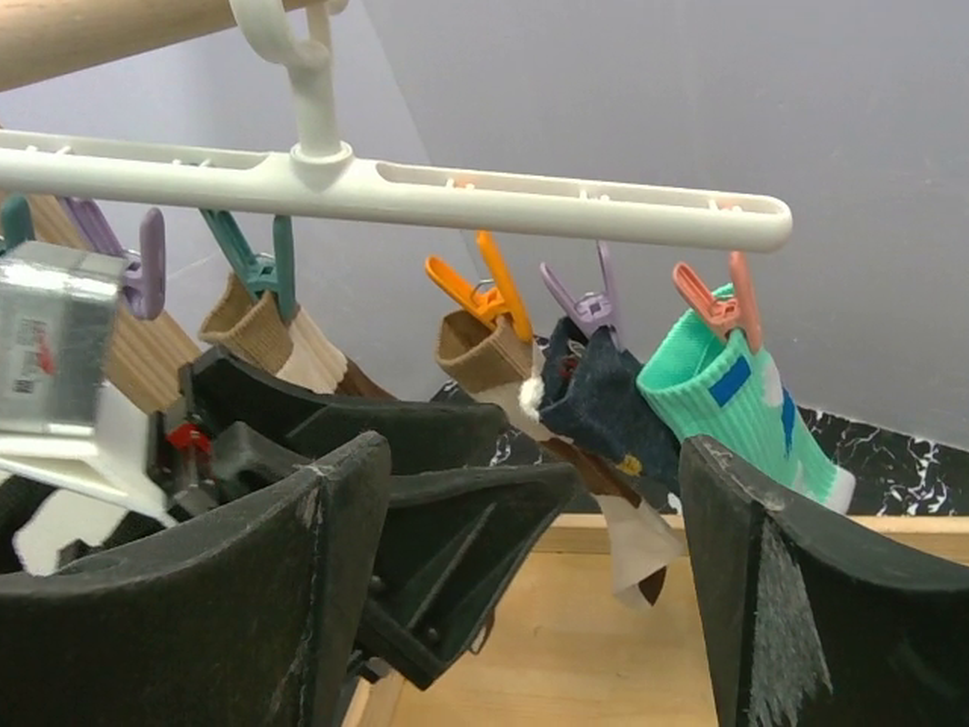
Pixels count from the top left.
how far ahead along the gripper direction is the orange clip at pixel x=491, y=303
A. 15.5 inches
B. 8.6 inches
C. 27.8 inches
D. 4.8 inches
D. 4.8 inches
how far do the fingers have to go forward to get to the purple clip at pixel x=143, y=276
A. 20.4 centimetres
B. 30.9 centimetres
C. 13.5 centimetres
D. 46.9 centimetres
C. 13.5 centimetres
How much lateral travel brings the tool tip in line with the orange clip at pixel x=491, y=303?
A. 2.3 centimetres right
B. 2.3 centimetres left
B. 2.3 centimetres left
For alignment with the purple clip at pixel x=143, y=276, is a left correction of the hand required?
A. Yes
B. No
A. Yes
